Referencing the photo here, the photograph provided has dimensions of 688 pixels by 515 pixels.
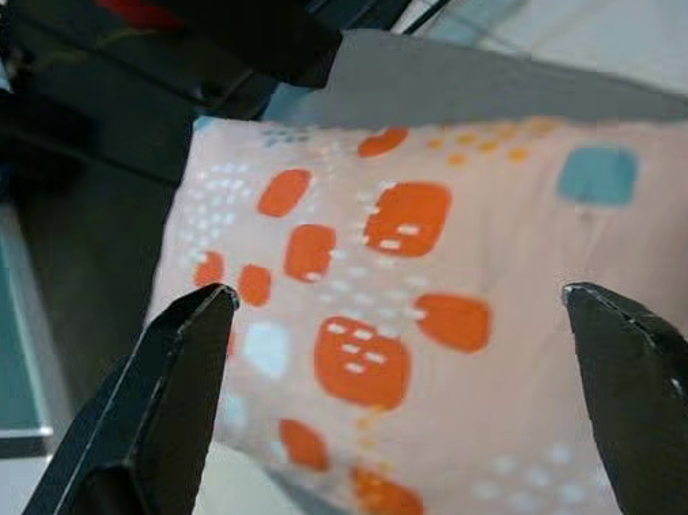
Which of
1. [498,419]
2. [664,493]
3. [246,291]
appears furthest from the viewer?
[246,291]

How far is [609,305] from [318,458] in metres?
0.398

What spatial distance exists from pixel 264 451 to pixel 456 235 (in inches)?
10.78

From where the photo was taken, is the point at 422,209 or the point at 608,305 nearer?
the point at 608,305

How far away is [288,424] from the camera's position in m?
0.476

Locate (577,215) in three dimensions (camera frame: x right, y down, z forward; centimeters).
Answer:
(15.5, -2.8, 36.3)

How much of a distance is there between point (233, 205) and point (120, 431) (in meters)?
0.541

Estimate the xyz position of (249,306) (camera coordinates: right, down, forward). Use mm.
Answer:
(-89, 46, 526)

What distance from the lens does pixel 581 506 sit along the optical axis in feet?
1.078

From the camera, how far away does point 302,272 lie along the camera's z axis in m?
0.488

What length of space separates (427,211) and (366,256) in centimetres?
6.2

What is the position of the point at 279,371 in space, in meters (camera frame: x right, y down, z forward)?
(-0.056, 0.099, 0.485)

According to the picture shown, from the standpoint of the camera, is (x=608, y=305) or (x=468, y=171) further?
(x=468, y=171)

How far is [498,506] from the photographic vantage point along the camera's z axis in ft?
1.168

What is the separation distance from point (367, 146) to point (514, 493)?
1.045 ft

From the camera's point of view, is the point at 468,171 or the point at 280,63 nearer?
the point at 468,171

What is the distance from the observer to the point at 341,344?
0.442 meters

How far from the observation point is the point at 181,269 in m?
0.626

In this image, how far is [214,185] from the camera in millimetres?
645

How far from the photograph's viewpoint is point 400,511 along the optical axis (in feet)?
1.348

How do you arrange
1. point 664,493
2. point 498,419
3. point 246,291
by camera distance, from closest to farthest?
point 664,493
point 498,419
point 246,291

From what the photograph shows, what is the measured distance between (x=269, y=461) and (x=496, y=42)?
940mm

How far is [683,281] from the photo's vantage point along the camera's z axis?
0.334 meters
